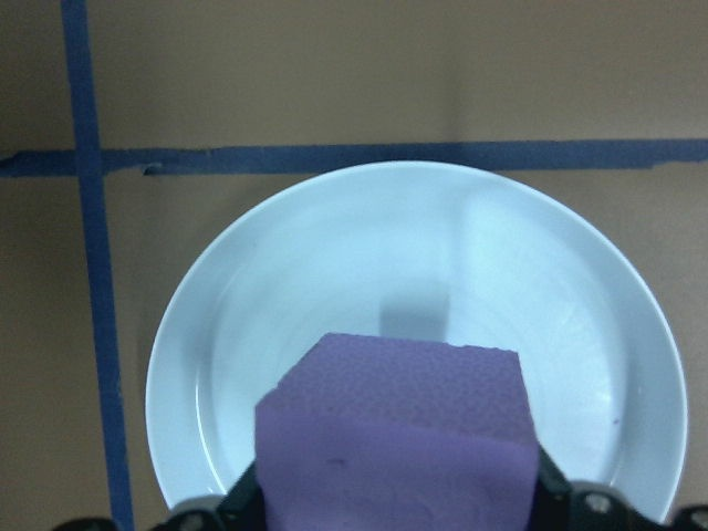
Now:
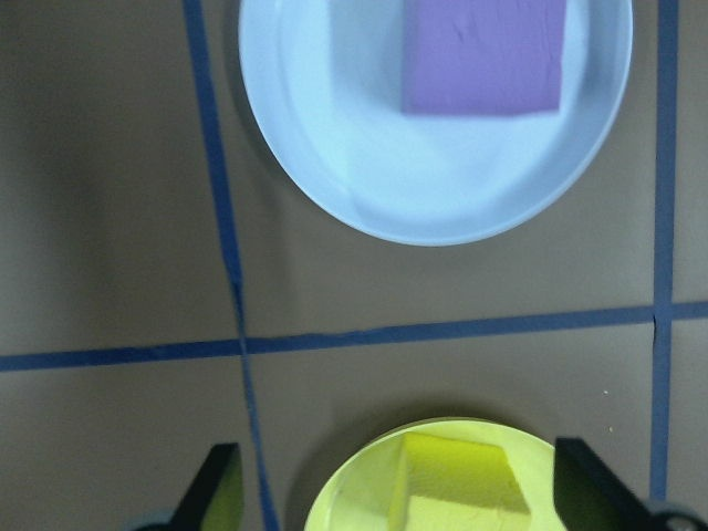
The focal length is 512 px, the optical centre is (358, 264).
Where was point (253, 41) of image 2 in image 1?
[170, 353]
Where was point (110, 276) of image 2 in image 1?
out of view
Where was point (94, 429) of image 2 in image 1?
out of view
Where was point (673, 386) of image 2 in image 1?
out of view
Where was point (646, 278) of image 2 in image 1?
out of view
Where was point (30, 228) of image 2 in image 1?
out of view
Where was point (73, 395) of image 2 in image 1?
out of view
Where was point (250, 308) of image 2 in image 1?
out of view
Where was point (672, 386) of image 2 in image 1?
out of view
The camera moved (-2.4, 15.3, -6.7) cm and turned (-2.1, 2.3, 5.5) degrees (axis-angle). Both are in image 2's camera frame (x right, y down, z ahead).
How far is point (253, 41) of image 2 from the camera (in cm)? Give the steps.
Same point in image 1: (170, 353)
Lens distortion: small
Corrected for the turn = (170, 353) rotated by (2.1, -2.3, -5.5) degrees = (156, 354)
Shift in y = 354 − 41 = 313 px
Pixels from centre = 354 − 264 = 90 px
Depth = (focal length × move down − pixels from centre × move ahead) ÷ shift = (512 × 15.3 − 90 × (-6.7)) ÷ 313 = (7833.6 − (-603)) ÷ 313 = 8436.6 ÷ 313 = 27.0 cm
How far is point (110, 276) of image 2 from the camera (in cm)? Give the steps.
Same point in image 1: out of view, so can't triangulate
Depth ≈ 30.2 cm
